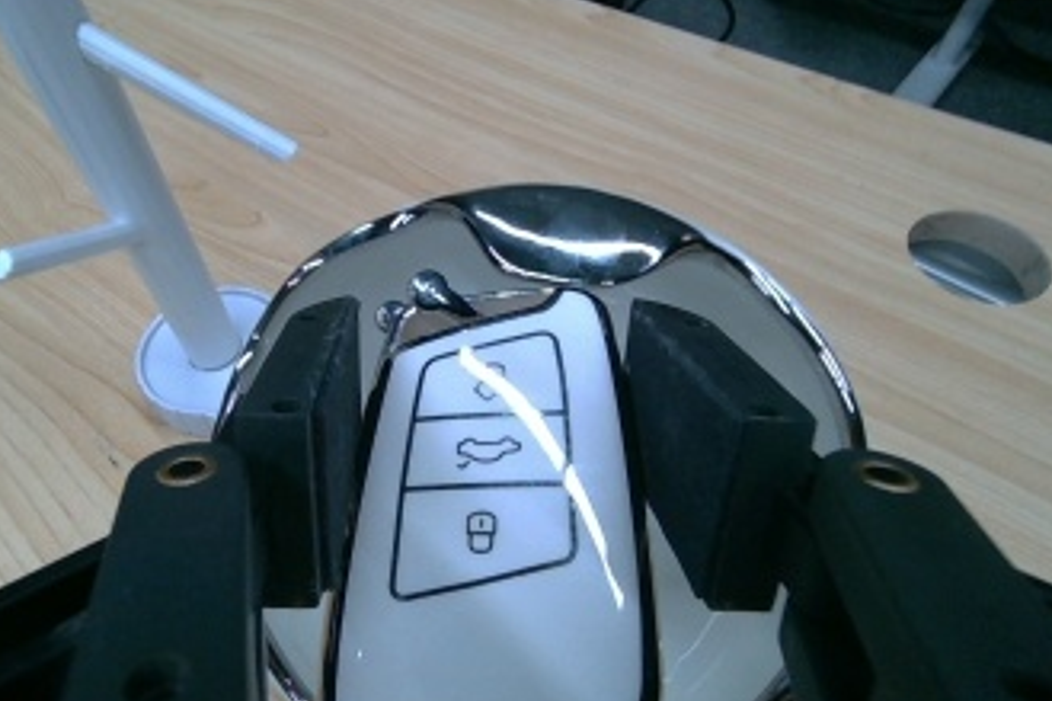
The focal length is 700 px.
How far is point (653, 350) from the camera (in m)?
0.096
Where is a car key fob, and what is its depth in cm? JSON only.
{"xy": [490, 606], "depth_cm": 8.3}
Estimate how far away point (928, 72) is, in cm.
129.1
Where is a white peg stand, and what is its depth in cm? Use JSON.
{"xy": [180, 388], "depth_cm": 24.8}
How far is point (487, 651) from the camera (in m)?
0.080
